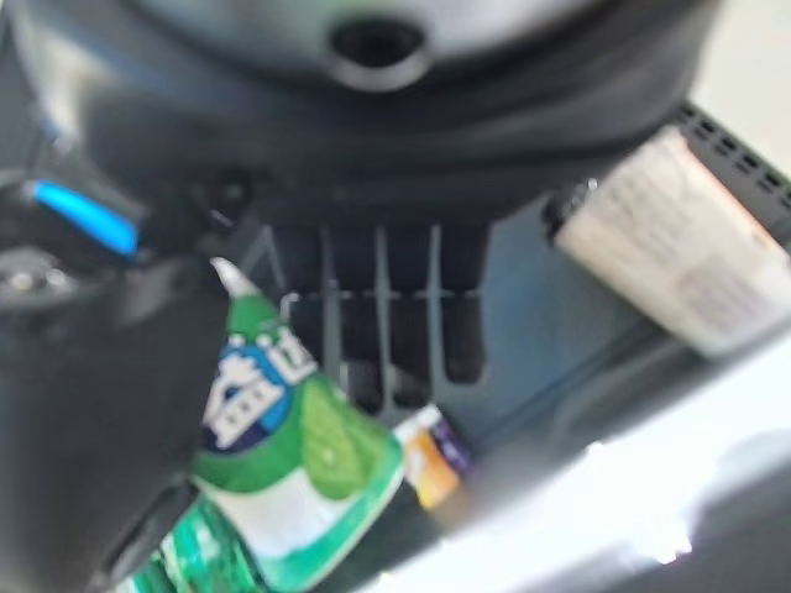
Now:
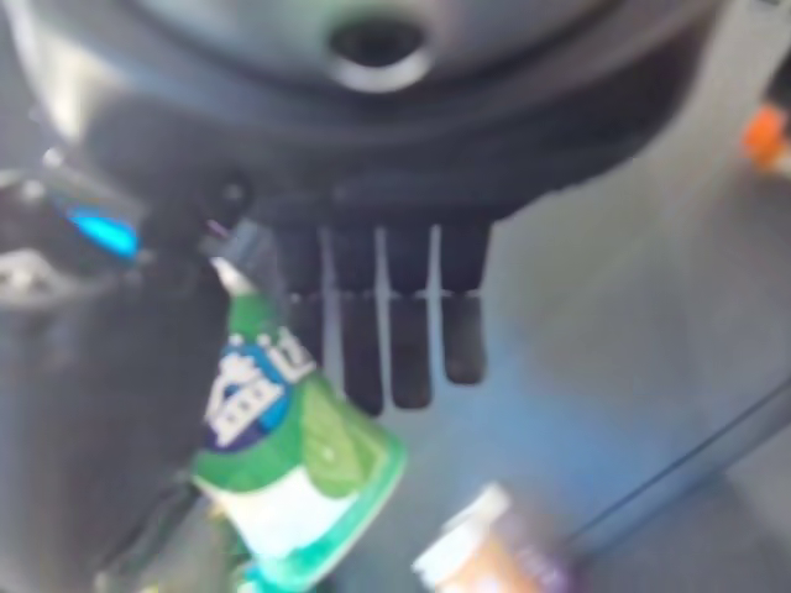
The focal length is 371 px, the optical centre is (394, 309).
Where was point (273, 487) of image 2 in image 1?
moved
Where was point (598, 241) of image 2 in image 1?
[525, 257]
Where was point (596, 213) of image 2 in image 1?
[525, 238]
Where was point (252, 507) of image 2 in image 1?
moved
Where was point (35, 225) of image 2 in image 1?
on the gripper
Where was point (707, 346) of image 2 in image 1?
[578, 329]
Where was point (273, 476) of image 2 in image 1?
moved
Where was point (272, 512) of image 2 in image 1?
moved
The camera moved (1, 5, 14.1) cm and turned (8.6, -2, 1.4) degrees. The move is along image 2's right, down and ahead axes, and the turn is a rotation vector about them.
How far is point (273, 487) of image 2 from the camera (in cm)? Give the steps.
Same point in image 1: it moved, so can't triangulate
Depth: about 8.3 cm
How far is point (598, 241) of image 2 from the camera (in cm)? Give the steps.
Same point in image 1: (525, 257)
Lens distortion: small
With the camera's turn undone = (525, 257) rotated by (-8.6, 2, -1.4) degrees = (538, 309)
Shift in y = 309 - 241 = 68 px
Pixels from centre = 309 - 309 = 0 px
Depth = (focal length * move down - pixels from centre * move ahead) / shift = (371 * 5 - 0 * 14.1) / 68 = (1855 - 0) / 68 = 1855 / 68 = 27.3 cm
